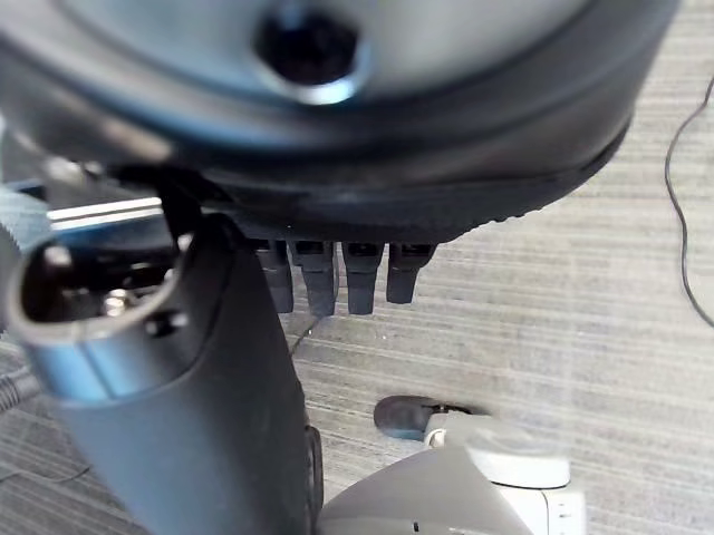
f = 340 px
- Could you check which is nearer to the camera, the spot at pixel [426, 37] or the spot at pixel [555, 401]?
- The spot at pixel [426, 37] is in front.
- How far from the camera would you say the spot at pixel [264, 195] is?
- 6.3 cm.
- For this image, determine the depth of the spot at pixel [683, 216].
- About 55.1 cm.
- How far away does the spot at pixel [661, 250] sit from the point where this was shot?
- Looks like 55.2 cm.
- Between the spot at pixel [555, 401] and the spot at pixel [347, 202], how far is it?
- Best guess: 62.7 cm.
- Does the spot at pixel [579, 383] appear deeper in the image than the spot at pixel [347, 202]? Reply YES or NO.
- YES
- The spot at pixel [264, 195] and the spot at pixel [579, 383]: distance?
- About 64.4 cm, straight-line.
